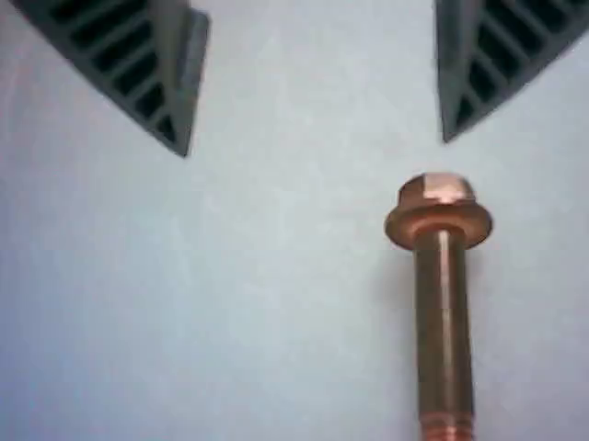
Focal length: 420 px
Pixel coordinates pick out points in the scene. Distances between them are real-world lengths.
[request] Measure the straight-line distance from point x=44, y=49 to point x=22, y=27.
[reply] It's about 1.0 centimetres.
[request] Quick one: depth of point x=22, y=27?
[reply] Maybe 15.6 centimetres.
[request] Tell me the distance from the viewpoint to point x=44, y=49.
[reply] Its depth is about 16.1 centimetres.
